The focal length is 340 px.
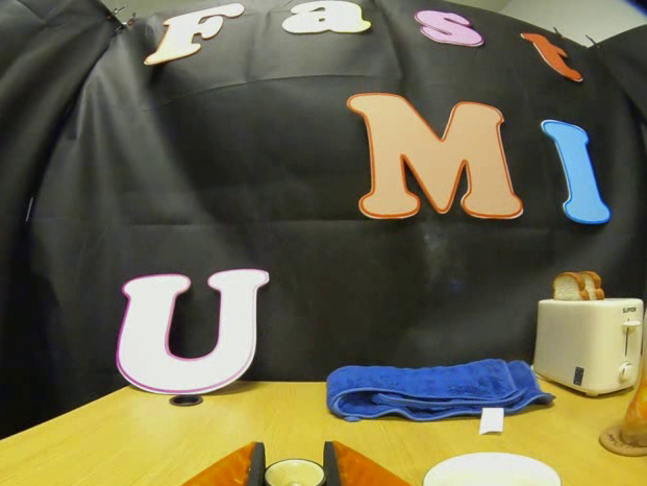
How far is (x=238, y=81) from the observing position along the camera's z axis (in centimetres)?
69.1

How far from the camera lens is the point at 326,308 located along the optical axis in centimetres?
60.4

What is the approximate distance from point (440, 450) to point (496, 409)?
0.121m

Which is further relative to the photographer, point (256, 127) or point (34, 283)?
point (256, 127)

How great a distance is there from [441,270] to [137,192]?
0.643 m

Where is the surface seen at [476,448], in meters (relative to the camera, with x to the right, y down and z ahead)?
(0.162, 0.222, 0.247)

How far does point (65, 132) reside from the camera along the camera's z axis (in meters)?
0.558

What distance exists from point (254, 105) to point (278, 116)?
67 mm

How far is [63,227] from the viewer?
1.703 ft

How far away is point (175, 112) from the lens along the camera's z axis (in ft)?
2.249

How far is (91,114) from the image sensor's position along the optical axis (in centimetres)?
60.8

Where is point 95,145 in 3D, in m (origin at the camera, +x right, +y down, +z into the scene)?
(-0.503, -0.279, 0.603)

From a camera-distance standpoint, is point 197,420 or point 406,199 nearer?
point 197,420

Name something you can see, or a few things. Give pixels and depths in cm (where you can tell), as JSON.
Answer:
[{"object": "toaster", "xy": [589, 342]}, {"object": "desk", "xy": [46, 480], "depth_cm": 12.8}, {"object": "coaster", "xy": [630, 440]}]

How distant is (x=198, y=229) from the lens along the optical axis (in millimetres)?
640

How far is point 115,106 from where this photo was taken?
25.67 inches

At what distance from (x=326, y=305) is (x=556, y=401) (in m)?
0.442

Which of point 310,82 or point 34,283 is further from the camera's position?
point 310,82
